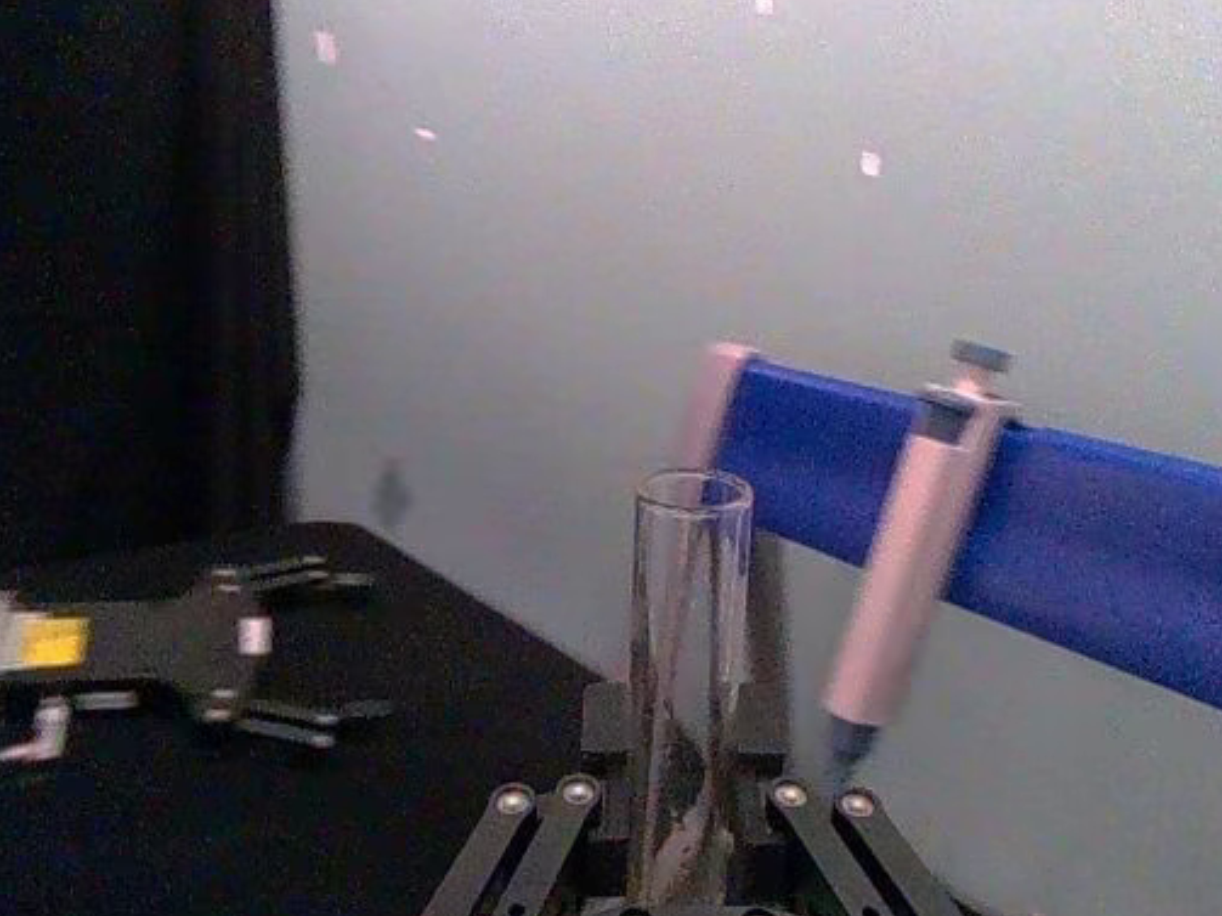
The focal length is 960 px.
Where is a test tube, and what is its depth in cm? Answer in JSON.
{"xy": [669, 822], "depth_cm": 14.1}
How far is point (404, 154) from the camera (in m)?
0.826
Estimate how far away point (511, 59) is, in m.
0.706
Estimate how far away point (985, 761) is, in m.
0.473
